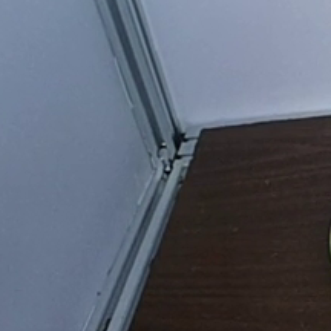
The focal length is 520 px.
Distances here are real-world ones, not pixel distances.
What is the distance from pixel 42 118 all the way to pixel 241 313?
188 mm

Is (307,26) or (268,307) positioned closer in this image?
(268,307)

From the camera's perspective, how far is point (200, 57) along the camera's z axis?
1.594ft

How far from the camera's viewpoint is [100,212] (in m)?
0.42

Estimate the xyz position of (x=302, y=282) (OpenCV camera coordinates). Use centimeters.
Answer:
(8.2, 7.1, 29.8)

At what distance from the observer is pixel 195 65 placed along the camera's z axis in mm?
491

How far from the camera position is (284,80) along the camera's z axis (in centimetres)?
47.5

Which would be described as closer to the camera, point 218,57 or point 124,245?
point 124,245

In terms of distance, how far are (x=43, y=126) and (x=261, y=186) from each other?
169 mm

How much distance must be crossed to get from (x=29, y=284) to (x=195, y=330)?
109 mm

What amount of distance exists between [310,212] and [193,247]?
8.5cm

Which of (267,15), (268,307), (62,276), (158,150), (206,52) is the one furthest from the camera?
(158,150)

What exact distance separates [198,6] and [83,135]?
0.529ft

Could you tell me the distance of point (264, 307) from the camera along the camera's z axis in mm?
293

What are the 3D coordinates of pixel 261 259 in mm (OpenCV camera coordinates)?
(62, 61, 326)

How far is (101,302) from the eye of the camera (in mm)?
369

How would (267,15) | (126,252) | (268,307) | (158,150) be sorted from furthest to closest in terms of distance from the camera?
(158,150)
(267,15)
(126,252)
(268,307)

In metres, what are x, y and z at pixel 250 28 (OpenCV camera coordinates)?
(0.077, -0.126, 0.456)

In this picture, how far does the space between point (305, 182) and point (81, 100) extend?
7.42 inches

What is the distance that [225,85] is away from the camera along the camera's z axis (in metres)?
0.49

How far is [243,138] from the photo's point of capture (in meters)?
0.46

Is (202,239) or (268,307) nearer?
(268,307)

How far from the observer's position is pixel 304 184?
37.8 cm
